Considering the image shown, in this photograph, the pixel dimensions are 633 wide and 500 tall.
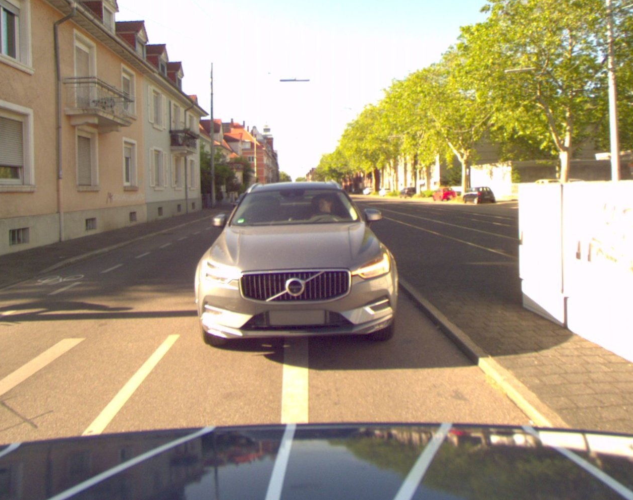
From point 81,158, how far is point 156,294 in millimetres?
10123

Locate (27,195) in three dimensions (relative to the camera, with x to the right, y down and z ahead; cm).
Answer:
(-779, -145, 1176)

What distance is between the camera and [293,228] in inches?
287

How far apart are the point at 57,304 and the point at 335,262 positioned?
523 centimetres

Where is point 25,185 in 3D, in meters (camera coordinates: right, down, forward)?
(-7.99, -1.75, 11.96)

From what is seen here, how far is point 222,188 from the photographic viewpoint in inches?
1690

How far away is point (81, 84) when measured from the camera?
14968 mm

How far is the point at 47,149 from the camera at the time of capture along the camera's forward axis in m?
12.8

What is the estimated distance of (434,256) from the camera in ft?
33.6

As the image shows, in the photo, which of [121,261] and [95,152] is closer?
[121,261]

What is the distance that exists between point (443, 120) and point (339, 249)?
4013 cm

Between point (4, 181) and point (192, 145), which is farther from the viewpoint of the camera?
point (192, 145)

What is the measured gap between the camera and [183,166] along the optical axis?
93.9 feet

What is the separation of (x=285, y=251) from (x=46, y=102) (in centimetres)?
1189

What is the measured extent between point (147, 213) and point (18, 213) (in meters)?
10.2

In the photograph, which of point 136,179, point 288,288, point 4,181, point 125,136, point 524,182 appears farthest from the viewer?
point 524,182

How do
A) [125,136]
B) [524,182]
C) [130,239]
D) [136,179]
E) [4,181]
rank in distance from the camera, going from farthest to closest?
[524,182], [136,179], [125,136], [130,239], [4,181]

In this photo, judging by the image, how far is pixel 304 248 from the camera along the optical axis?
462 cm

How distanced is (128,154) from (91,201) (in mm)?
4759

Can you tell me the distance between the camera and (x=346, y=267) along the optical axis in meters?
4.12

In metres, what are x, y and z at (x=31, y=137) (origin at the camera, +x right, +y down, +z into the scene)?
(-7.87, -3.07, 11.86)

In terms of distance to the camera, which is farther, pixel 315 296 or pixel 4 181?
pixel 4 181

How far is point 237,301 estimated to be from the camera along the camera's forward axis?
12.8 ft
